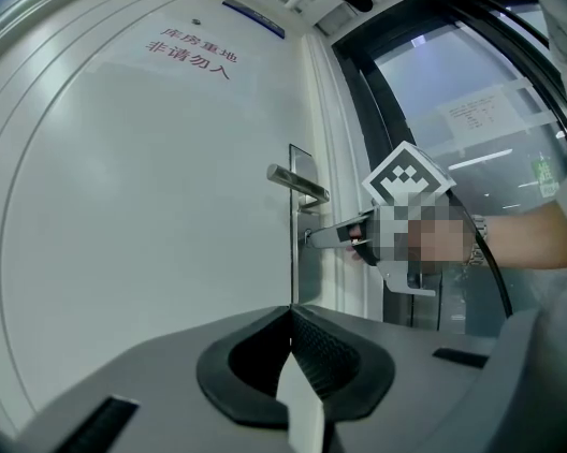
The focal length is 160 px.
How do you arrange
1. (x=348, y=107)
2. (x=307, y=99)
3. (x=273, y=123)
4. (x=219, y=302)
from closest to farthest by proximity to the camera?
(x=219, y=302)
(x=273, y=123)
(x=307, y=99)
(x=348, y=107)

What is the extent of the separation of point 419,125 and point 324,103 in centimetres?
47.7

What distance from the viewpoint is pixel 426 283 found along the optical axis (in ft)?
0.467

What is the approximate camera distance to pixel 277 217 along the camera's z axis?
281 millimetres

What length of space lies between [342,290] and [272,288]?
0.508 feet

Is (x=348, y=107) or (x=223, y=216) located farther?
(x=348, y=107)

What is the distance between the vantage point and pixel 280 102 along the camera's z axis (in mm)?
339

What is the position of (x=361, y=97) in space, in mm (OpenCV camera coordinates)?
(381, -639, 627)

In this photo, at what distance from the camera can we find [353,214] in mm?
362

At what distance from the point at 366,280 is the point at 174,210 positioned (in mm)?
399

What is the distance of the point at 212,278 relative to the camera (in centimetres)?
19.8

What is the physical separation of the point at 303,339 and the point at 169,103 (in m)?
0.333

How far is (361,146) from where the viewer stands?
0.517m

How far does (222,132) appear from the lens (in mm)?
237

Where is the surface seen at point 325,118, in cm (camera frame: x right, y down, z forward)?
(11.7, -30.2, 39.6)

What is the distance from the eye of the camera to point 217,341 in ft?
0.207

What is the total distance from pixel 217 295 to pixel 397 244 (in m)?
0.225

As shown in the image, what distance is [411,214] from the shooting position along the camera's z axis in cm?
12.9

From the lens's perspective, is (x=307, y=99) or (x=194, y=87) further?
(x=307, y=99)

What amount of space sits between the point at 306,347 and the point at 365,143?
2.390 ft

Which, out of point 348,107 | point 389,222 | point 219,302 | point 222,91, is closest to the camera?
point 389,222

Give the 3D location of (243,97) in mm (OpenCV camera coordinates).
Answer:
(-82, -261, 272)

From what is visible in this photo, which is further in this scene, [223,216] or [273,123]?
[273,123]
